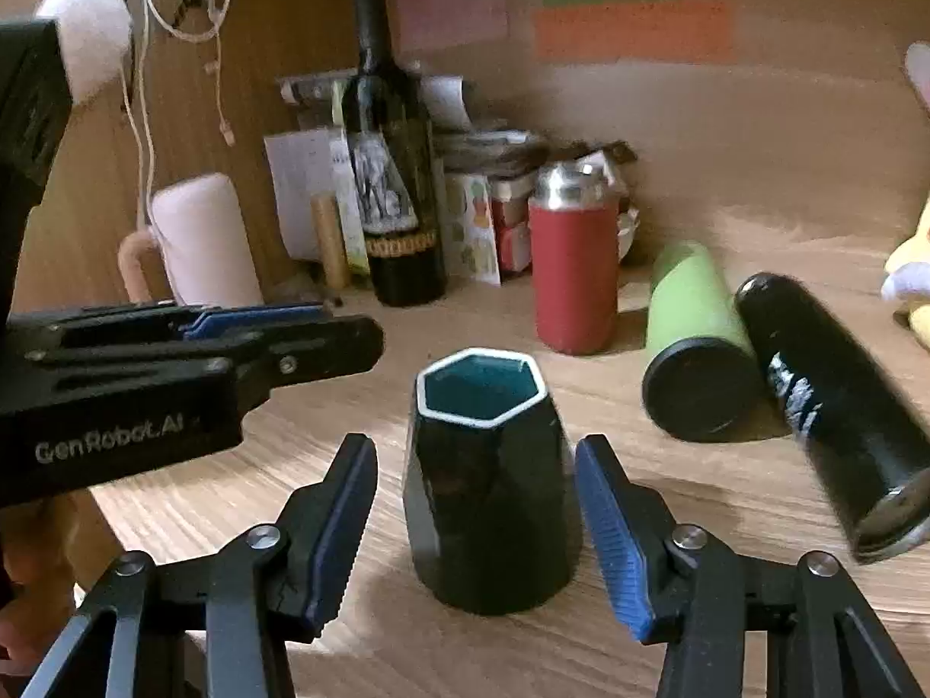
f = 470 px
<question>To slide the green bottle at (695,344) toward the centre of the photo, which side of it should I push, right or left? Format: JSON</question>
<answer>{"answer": "right"}</answer>
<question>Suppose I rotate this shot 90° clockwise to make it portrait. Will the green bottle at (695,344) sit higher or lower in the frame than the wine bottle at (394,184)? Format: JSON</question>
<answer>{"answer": "lower"}</answer>
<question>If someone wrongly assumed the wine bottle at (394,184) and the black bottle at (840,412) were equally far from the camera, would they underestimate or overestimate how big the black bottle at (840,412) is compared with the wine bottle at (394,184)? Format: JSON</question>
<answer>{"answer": "overestimate"}</answer>
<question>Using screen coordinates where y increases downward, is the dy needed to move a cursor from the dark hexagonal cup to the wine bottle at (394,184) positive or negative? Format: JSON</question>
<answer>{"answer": "negative"}</answer>
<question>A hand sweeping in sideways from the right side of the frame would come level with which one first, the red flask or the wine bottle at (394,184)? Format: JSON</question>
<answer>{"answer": "the red flask"}</answer>
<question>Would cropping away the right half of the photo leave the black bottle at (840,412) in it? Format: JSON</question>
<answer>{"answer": "no"}</answer>
